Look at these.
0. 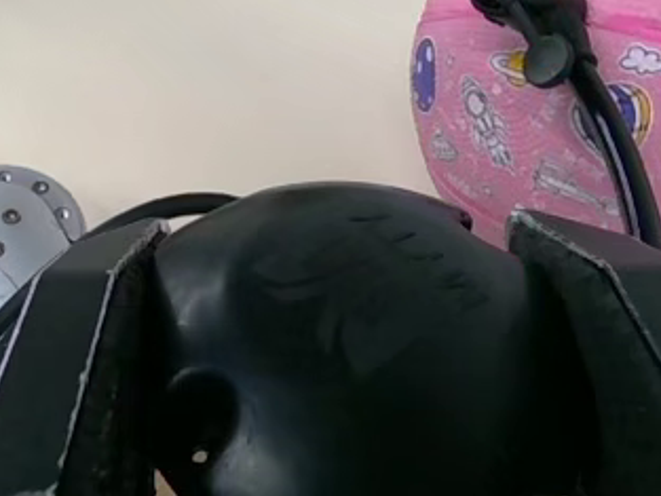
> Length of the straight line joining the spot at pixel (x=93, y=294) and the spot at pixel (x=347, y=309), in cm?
2.3 cm
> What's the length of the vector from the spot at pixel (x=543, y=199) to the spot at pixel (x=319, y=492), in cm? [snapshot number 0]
19.8 cm
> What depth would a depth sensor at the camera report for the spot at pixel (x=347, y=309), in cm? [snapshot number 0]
7.5 cm
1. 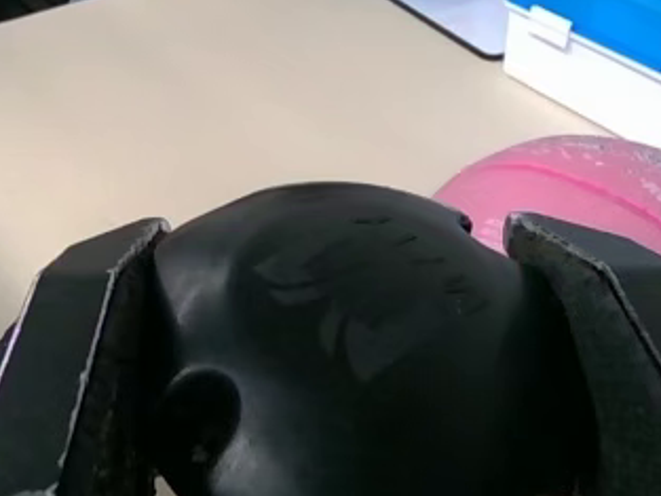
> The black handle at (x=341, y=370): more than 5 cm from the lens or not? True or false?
true
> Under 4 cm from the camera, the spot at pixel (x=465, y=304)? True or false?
false
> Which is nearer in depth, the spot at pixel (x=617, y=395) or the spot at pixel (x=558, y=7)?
the spot at pixel (x=617, y=395)
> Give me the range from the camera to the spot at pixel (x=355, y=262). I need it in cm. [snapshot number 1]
8.0 cm
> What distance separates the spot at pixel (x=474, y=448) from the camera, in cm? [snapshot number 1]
7.2 cm
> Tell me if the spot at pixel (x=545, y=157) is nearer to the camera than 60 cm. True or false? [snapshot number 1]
true
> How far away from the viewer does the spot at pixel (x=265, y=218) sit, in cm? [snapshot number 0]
8.4 cm
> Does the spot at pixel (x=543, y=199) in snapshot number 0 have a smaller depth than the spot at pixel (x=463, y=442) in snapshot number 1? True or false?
false
